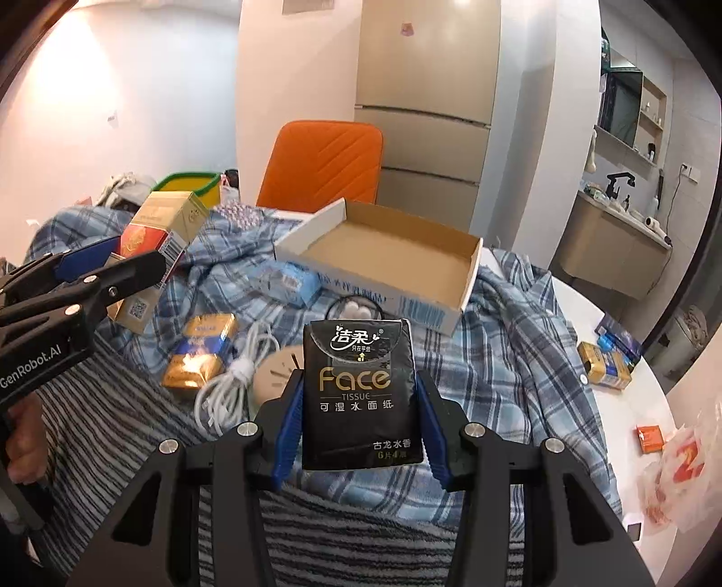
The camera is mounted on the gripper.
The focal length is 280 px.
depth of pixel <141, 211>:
13.0 cm
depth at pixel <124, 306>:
10.6 cm
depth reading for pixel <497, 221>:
136.4 cm
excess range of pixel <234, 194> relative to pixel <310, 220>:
180.4 cm
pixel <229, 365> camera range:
22.2 cm
